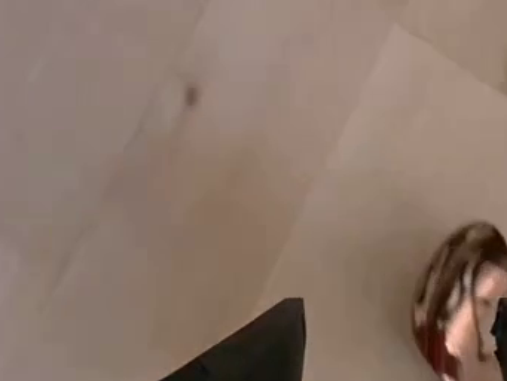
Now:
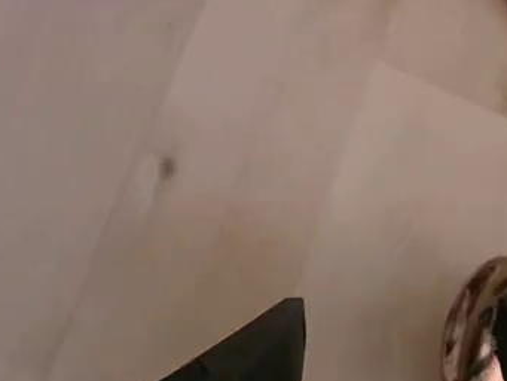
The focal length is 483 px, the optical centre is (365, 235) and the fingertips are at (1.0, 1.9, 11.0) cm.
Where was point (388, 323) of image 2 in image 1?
[372, 265]
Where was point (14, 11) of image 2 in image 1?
out of view
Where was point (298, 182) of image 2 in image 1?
[307, 129]
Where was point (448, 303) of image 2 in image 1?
[427, 254]
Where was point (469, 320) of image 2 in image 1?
[443, 273]
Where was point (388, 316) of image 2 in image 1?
[373, 258]
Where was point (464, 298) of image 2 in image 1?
[442, 253]
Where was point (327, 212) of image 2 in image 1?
[331, 160]
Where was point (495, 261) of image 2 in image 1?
[474, 225]
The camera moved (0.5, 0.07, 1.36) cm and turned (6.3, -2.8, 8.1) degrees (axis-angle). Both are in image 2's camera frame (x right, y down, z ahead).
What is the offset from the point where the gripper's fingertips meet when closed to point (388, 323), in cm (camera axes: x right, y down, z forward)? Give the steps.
Same point in image 1: (372, 265)
Lens distortion: small
Without the rotation = (372, 265) rotated by (-6.3, 2.8, -8.1) degrees = (404, 316)
Parallax in x = 404 - 388 = 16 px
Pixels from centre = 404 - 365 = 39 px
Depth = (focal length · move right - pixels from centre · move ahead) / parallax = (483 · 0.5 - 39 · 1.36) / 16 = (241.5 - 53.04) / 16 = 188.46 / 16 = 11.8 cm
Right of the camera = (x - centre x) · depth / focal length = (388 - 365) · 11.8 / 483 = 0.6 cm
Down from the camera = (y - centre y) · depth / focal length = (323 - 235) · 11.8 / 483 = 2.1 cm
From the fingertips = (right, down, depth) - fingertips = (0.6, 2.1, 11.8) - (1.0, 1.9, 11.0) = (-0.4, 0.2, 0.8) cm
Between the fingers? maybe
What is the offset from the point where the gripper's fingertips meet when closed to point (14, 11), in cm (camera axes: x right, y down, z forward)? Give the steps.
Same point in image 1: out of view, so can't triangulate
Depth ≈ 11.1 cm
Right of the camera = (x - centre x) · depth / focal length = (14 - 365) · 11.1 / 483 = -8.1 cm
Down from the camera = (y - centre y) · depth / focal length = (11 - 235) · 11.1 / 483 = -5.1 cm
From the fingertips = (right, down, depth) - fingertips = (-8.1, -5.1, 11.1) - (1.0, 1.9, 11.0) = (-9.1, -7.0, 0.1) cm
Between the fingers? no
